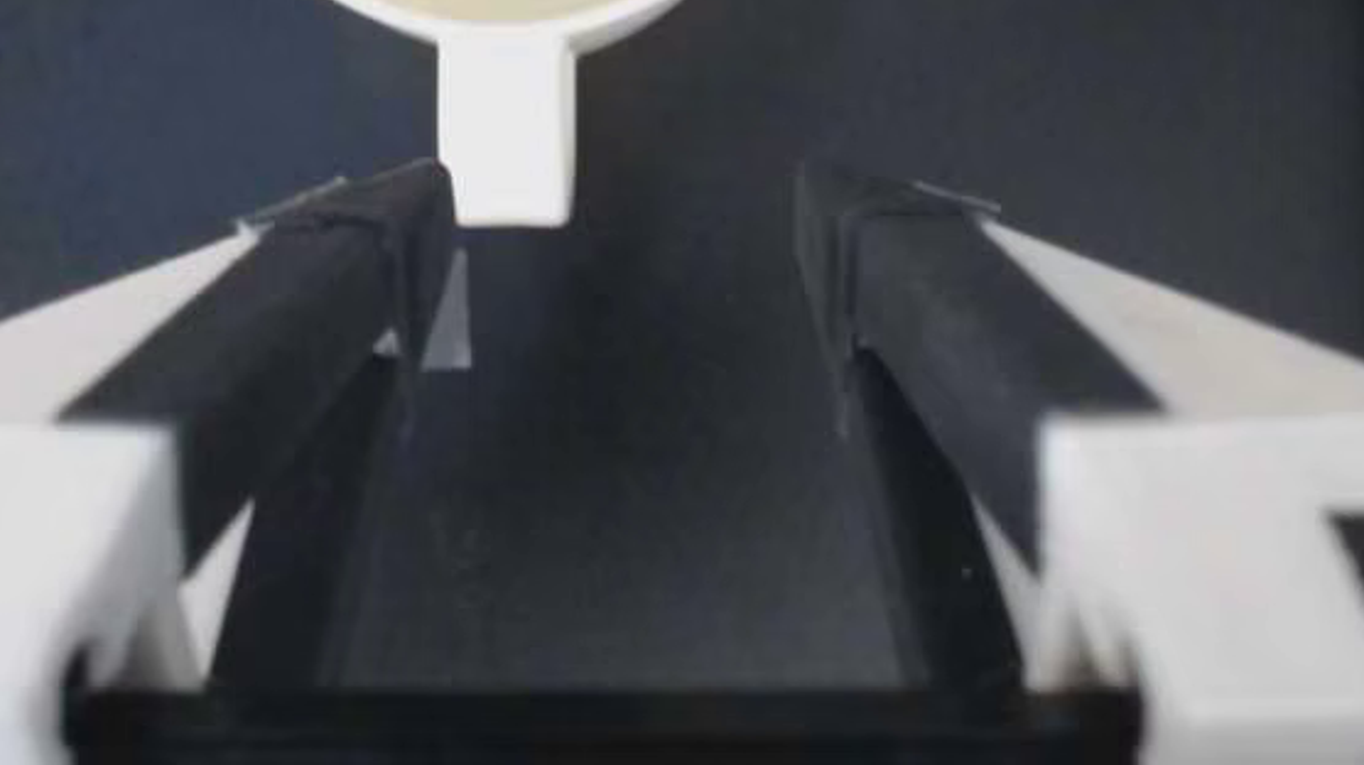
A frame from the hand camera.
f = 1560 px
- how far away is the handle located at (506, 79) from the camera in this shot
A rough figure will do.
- 19 centimeters.
